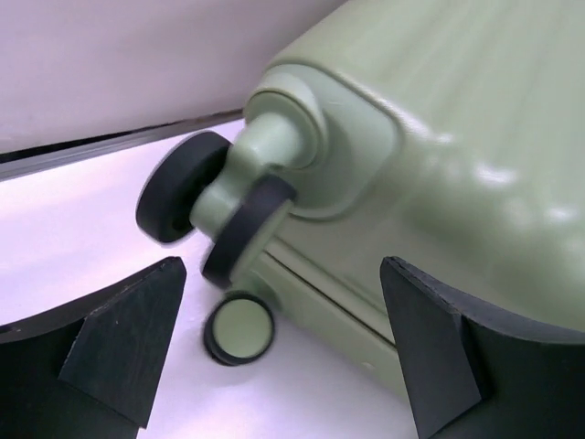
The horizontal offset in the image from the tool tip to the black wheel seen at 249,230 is 0.5in to the left.
